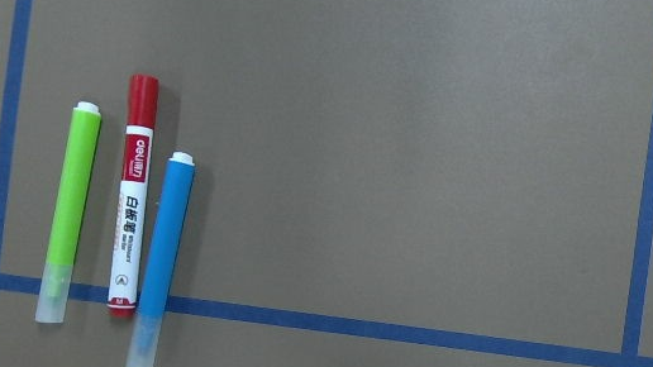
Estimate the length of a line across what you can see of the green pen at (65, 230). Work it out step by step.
True span ≈ 13.3 cm
Edges: (49, 322), (89, 103)
Span in pixels = √((89 − 49)² + (322 − 103)²) = 223 px
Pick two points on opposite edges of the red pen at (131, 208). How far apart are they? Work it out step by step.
True span ≈ 14.3 cm
Edges: (120, 315), (145, 74)
Span in pixels = √((145 − 120)² + (315 − 74)²) = 242 px
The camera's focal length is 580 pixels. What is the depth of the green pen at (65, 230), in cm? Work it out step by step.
Depth = focal length × true span ÷ span in pixels = 580 × 13.3 ÷ 223 = 34.6 cm
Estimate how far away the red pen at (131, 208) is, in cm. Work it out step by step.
Depth = focal length × true span ÷ span in pixels = 580 × 14.3 ÷ 242 = 34.3 cm
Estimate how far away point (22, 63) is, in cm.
35.9
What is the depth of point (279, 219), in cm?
35.8
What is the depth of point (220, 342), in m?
0.357
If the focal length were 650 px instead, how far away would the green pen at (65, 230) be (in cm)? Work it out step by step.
Depth = focal length × true span ÷ span in pixels = 650 × 13.3 ÷ 223 = 38.8 cm
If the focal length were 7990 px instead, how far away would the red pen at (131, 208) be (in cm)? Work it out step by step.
Depth = focal length × true span ÷ span in pixels = 7990 × 14.3 ÷ 242 = 472.1 cm
